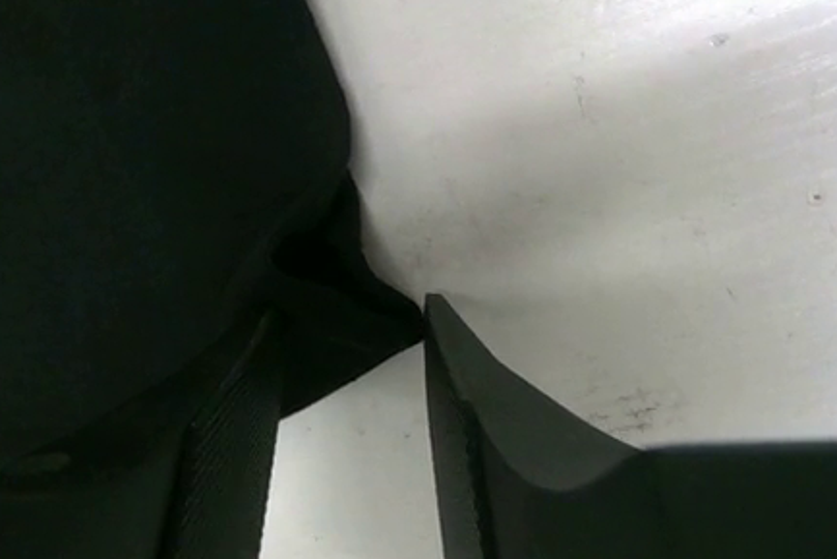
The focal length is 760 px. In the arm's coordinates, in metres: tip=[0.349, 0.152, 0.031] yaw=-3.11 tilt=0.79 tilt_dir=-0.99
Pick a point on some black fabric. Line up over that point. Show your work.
Black fabric: at (53, 149)
Going straight down, the gripper lands at: (367, 304)
Gap right in the picture ≈ -0.078 m
Gap up in the picture ≈ 0.029 m
Picture right, in the arm's axes = (cos(yaw), sin(yaw)) = (cos(-3.11), sin(-3.11)) = (-1.000, -0.032)
Picture up, in the arm's axes = (-sin(yaw), cos(yaw)) = (0.032, -1.000)
Move = gap right × picture right + gap up × picture up = -0.078 × (-1.000, -0.032) + 0.029 × (0.032, -1.000) = (0.079, -0.027) m
Target = tip + move = (0.349, 0.152) + (0.079, -0.027) = (0.428, 0.125) m
Distance to move = √(0.079² + (-0.027)²) = 0.083 m
Lined up before moving (within 0.02 m)? 0.083 ≥ 0.02, so no
